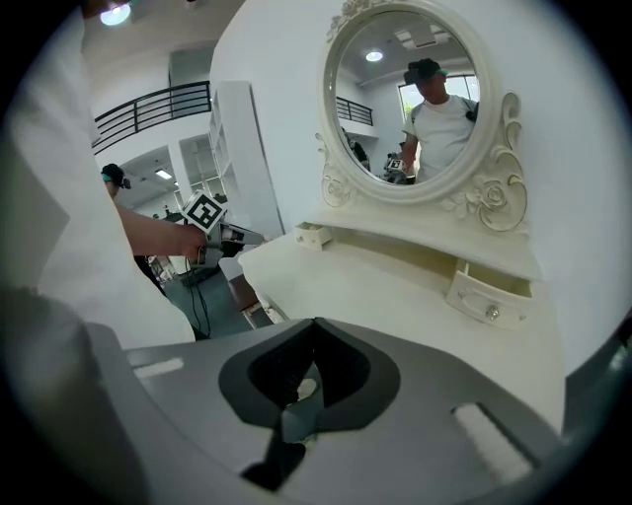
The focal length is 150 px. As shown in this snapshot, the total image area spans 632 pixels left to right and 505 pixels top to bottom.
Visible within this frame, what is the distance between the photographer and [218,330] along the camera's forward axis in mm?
1188

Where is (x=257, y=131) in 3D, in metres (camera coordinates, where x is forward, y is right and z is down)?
(1.011, -0.492, -0.991)

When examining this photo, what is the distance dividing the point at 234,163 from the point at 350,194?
102.3 centimetres

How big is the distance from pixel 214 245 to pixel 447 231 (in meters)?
0.571

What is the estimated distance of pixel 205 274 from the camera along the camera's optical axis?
2127 millimetres

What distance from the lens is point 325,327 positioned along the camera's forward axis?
0.096 metres

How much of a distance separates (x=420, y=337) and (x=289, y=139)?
3.448 ft

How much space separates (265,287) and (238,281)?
2.883ft

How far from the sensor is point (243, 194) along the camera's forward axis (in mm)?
1131

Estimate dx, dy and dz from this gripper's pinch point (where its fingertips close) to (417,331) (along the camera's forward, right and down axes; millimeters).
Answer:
(119, 196, 101)

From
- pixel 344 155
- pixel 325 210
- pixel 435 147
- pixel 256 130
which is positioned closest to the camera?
pixel 435 147

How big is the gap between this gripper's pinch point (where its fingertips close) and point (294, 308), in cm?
26.1

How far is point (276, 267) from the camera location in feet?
1.739

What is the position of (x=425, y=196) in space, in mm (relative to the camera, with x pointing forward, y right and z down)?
(350, 305, -148)

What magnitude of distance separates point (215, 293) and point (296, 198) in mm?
1695

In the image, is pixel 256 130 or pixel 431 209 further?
pixel 256 130

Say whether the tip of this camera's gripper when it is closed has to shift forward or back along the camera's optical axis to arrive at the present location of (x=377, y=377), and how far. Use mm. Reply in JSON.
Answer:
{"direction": "back", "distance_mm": 56}

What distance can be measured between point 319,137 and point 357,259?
509 mm

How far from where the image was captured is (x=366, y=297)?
0.333 meters

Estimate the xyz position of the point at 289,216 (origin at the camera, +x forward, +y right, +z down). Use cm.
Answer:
(120.6, -21.6, -27.4)

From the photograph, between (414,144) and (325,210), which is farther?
(325,210)

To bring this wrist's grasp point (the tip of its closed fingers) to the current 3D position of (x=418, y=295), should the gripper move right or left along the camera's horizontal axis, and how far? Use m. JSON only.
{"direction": "right", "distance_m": 0.242}

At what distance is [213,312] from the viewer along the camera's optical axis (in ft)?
4.667

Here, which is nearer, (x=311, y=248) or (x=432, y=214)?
(x=432, y=214)

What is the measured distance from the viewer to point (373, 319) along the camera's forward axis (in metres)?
0.278

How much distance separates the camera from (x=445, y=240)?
288 mm

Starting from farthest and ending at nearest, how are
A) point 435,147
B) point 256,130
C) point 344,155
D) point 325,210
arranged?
point 256,130 > point 325,210 > point 344,155 > point 435,147
